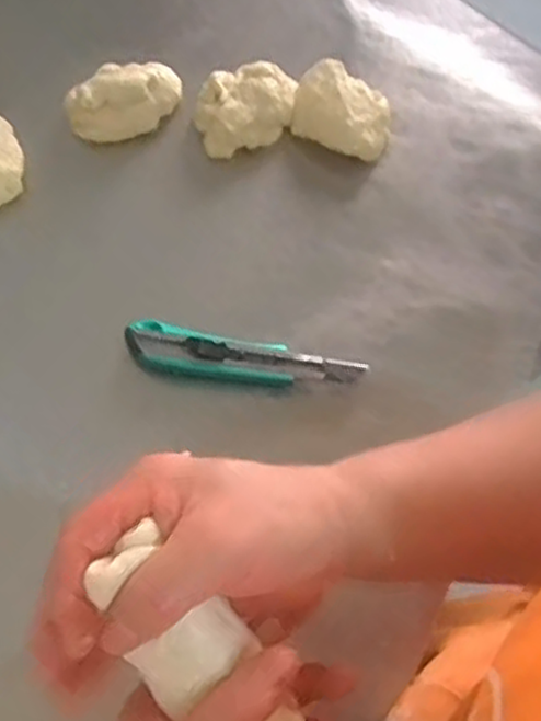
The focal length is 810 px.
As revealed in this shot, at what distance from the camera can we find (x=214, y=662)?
31.9 centimetres

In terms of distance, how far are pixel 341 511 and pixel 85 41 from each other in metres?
0.566

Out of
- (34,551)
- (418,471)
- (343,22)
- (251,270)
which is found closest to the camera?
(418,471)

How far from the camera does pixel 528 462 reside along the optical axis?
35.4 centimetres

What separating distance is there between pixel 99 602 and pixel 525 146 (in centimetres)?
53.9

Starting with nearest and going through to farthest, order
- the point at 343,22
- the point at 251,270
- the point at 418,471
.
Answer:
the point at 418,471, the point at 251,270, the point at 343,22

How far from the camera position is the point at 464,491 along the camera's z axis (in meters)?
0.348

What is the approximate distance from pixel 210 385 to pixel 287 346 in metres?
0.064

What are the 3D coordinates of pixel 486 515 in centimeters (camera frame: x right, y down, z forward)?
(9.2, 6.6, 35.0)

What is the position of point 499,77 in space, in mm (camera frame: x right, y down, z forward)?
(194, -240, 706)

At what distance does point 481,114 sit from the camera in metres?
0.700

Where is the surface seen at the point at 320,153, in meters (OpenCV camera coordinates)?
(0.041, -0.172, 0.683)

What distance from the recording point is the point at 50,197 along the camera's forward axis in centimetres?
66.9

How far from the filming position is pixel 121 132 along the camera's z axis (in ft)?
2.225

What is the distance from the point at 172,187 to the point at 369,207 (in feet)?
0.541

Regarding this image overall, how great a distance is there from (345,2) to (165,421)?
16.51 inches

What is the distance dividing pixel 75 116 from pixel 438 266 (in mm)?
326

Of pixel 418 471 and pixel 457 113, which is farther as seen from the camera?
pixel 457 113

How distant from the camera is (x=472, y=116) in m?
0.701

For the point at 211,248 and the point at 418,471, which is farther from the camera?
the point at 211,248

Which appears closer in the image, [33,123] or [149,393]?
[149,393]

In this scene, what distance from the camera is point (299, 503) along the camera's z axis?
331 mm

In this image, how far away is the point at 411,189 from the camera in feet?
2.231
